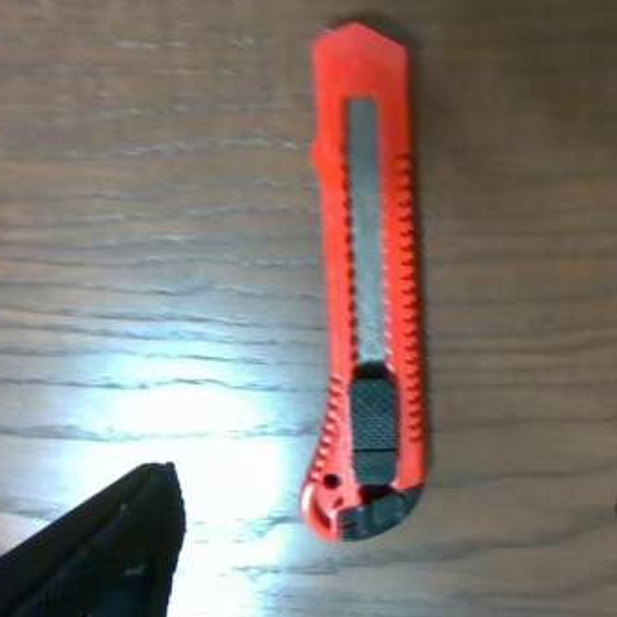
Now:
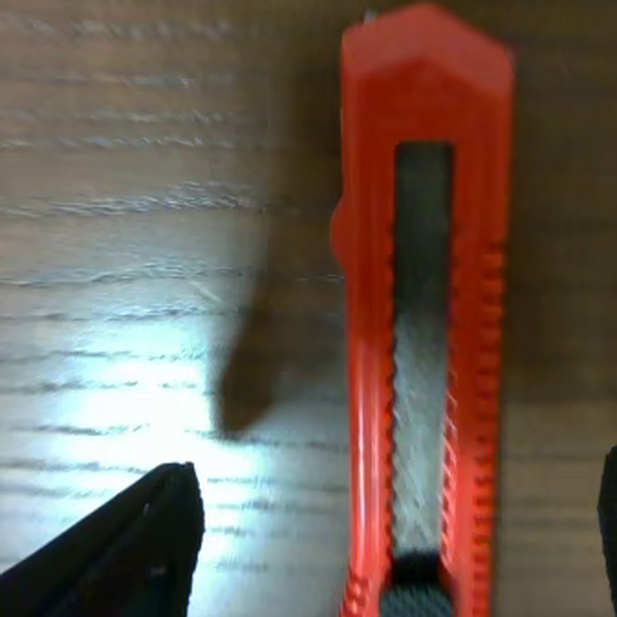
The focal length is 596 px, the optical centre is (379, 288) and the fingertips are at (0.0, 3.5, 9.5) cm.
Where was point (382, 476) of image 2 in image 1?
[345, 305]
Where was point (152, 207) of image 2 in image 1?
[211, 146]
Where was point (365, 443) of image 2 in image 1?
[335, 289]
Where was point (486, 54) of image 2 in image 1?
[389, 48]
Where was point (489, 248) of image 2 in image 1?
[399, 157]
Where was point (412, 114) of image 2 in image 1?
[350, 81]
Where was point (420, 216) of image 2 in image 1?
[360, 140]
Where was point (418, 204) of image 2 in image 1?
[359, 132]
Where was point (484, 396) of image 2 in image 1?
[405, 249]
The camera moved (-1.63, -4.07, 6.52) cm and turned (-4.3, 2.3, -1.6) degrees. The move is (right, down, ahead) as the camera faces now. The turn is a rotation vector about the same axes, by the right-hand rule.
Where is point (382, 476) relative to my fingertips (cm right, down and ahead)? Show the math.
In image 1: (345, 305)
Lens distortion: small
With the camera's turn undone = (345, 305) rotated by (4.3, -2.3, 1.6) degrees = (321, 259)
Shift in y = 259 - 476 = -217 px
Pixels from centre = 259 - 288 = -29 px
Depth = (focal length * move down - pixels from centre * move ahead) / shift = (596 * (-4.07) - (-29) * 6.52) / (-217) = (-2425.72 - (-189.08)) / (-217) = -2236.64 / (-217) = 10.3 cm
Right of the camera = (x - centre x) * depth / focal length = (382 - 379) * 10.3 / 596 = 0.1 cm
Down from the camera = (y - centre y) * depth / focal length = (476 - 288) * 10.3 / 596 = 3.2 cm
From the fingertips = (right, down, depth) - fingertips = (0.1, 3.2, 10.3) - (0.0, 3.5, 9.5) = (0.1, -0.3, 0.8) cm
Between the fingers? maybe
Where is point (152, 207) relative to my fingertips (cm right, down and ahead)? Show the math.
In image 1: (211, 146)
Lens distortion: small
With the camera's turn undone = (211, 146) rotated by (4.3, -2.3, 1.6) degrees = (186, 91)
Shift in y = 91 - 207 = -116 px
Pixels from centre = 91 - 288 = -197 px
Depth = (focal length * move down - pixels from centre * move ahead) / shift = (596 * (-4.07) - (-197) * 6.52) / (-116) = (-2425.72 - (-1284.44)) / (-116) = -1141.28 / (-116) = 9.8 cm
Right of the camera = (x - centre x) * depth / focal length = (152 - 379) * 9.8 / 596 = -3.7 cm
Down from the camera = (y - centre y) * depth / focal length = (207 - 288) * 9.8 / 596 = -1.3 cm
From the fingertips = (right, down, depth) - fingertips = (-3.7, -1.3, 9.8) - (0.0, 3.5, 9.5) = (-3.7, -4.8, 0.3) cm
Between the fingers? no
